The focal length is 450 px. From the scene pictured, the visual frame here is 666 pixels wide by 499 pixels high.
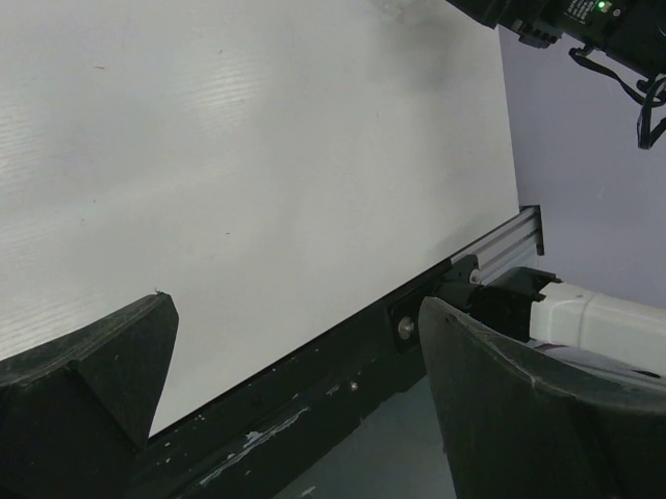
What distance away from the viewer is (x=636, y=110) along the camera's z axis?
67.6cm

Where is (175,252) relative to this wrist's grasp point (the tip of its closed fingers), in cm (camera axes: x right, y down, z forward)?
(-12.6, -1.6, 24.0)

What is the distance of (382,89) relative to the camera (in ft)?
1.778

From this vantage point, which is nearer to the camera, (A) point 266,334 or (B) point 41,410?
(B) point 41,410

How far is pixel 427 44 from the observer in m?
0.591

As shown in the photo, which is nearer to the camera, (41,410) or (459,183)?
(41,410)

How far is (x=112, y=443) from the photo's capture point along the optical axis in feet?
0.330

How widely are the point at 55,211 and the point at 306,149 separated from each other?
245 mm

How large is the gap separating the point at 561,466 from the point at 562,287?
501 millimetres

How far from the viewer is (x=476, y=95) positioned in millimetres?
671

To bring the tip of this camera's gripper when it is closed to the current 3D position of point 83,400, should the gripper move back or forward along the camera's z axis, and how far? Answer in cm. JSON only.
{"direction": "back", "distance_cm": 6.1}

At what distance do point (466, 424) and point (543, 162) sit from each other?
30.72 inches

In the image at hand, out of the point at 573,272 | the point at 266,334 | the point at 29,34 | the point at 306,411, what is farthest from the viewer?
the point at 573,272

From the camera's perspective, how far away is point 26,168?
311 mm

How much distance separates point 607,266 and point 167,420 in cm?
73.6

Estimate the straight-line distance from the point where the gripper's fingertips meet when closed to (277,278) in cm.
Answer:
31.6

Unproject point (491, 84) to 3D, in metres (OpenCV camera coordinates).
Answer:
(0.239, -0.250, 0.696)

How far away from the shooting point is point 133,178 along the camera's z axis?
361 millimetres

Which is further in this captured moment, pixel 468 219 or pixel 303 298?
pixel 468 219

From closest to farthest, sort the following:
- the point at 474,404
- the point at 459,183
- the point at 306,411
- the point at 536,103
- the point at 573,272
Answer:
the point at 474,404
the point at 306,411
the point at 459,183
the point at 536,103
the point at 573,272

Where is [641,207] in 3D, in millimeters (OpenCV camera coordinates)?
(475, -65, 717)

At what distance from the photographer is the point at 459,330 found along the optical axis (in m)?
0.111

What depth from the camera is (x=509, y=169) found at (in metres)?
0.750

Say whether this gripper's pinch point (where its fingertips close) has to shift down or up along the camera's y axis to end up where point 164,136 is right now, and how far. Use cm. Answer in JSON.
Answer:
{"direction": "up", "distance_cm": 11.4}

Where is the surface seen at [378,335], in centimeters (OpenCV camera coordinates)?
(5.6, 10.7, 56.6)

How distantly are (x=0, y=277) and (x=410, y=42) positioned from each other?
19.96 inches

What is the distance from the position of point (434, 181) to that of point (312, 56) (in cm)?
24.4
